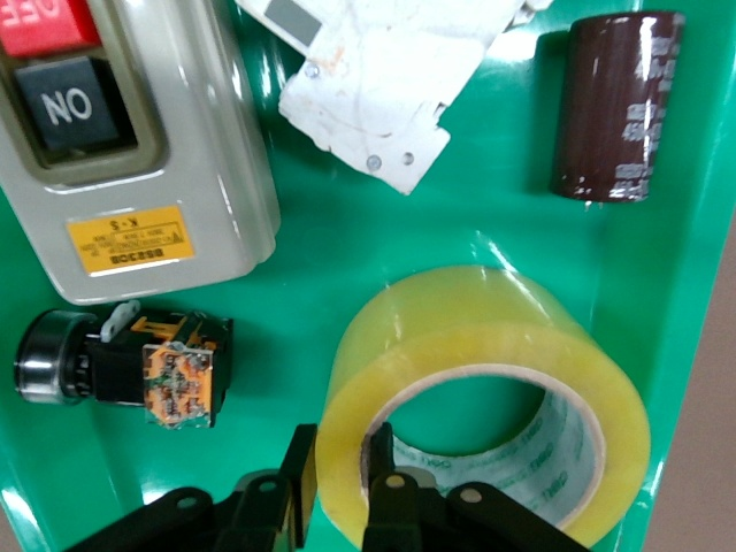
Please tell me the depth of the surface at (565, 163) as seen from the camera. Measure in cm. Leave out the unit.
13.7
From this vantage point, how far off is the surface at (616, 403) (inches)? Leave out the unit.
5.4
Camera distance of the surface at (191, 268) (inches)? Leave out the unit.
4.7
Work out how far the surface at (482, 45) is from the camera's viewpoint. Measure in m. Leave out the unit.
0.110
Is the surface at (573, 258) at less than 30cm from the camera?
Yes.
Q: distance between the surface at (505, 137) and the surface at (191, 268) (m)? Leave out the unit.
0.109
